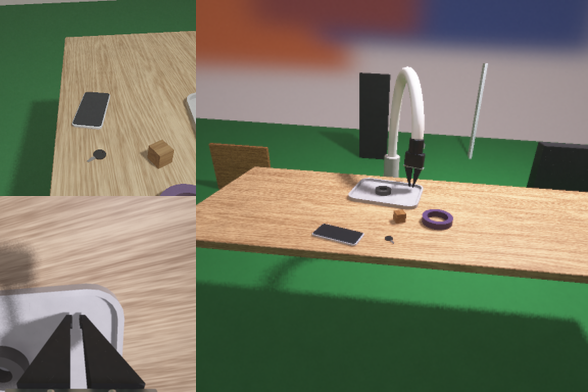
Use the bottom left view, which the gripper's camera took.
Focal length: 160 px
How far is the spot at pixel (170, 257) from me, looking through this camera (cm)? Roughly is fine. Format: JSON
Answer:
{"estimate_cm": 18}
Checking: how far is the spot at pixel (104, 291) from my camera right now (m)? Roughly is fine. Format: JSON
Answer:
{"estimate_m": 0.17}
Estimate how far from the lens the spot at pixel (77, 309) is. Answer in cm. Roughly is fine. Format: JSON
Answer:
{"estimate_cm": 19}
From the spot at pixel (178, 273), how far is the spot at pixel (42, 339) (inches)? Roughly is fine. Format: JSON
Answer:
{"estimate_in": 7}
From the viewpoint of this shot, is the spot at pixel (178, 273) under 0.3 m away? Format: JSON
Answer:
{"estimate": true}
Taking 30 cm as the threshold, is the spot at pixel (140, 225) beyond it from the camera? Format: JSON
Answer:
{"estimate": false}
